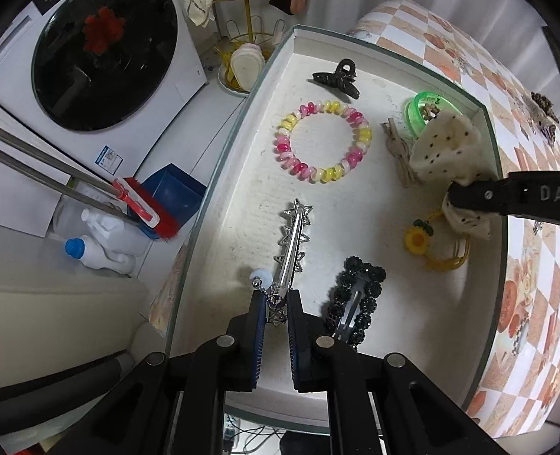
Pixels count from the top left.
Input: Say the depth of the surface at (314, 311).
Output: About 13cm.
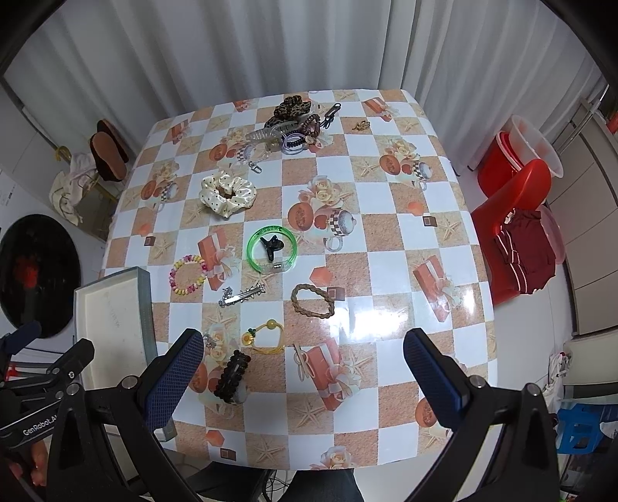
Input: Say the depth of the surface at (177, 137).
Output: About 48cm.
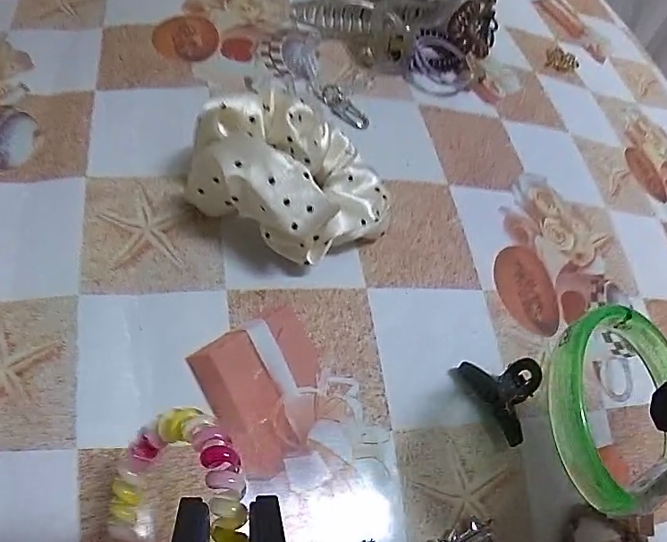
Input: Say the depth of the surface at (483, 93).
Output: About 37cm.
